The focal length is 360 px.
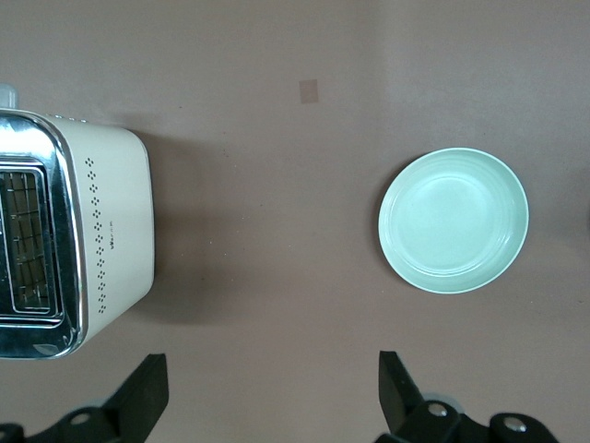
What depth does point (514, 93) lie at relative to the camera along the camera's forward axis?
0.467 m

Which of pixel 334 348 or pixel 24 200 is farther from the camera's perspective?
pixel 334 348

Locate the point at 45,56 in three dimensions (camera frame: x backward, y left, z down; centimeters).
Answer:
(-48.2, 34.3, -22.9)

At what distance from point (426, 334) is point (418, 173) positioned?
0.789 feet

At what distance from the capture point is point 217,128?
0.490m

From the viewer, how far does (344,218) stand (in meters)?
0.506

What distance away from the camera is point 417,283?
498 mm

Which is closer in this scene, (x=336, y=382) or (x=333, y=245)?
(x=333, y=245)

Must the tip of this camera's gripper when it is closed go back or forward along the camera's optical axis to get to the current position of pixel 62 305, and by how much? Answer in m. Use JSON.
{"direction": "forward", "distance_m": 0.187}

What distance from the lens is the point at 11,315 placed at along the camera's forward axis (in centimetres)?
35.4

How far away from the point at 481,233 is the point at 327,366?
29.9 centimetres

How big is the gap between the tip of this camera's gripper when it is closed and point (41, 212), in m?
0.297

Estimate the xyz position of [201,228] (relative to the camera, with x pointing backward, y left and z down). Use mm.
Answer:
(-517, 140, 4)

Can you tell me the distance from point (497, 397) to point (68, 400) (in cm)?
68.2

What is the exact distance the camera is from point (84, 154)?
13.85 inches

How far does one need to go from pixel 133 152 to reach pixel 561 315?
639 millimetres

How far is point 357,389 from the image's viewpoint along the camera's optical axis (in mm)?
553

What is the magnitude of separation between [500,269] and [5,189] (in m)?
0.586

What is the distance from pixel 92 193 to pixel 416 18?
0.439m

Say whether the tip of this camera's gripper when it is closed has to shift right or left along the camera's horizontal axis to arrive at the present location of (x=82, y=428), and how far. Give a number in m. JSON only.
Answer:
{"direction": "left", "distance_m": 0.050}

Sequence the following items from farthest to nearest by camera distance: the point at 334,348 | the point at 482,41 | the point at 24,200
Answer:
the point at 334,348
the point at 482,41
the point at 24,200

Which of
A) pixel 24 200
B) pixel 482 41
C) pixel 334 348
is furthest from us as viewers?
pixel 334 348

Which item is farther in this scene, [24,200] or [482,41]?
[482,41]

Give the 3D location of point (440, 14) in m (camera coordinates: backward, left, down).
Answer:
(-0.453, -0.182, -0.270)

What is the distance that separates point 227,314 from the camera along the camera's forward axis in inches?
21.23

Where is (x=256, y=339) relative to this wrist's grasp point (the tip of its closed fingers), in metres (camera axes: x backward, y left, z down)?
(-0.381, 0.053, 0.111)

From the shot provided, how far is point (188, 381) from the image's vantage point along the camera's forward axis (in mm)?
563
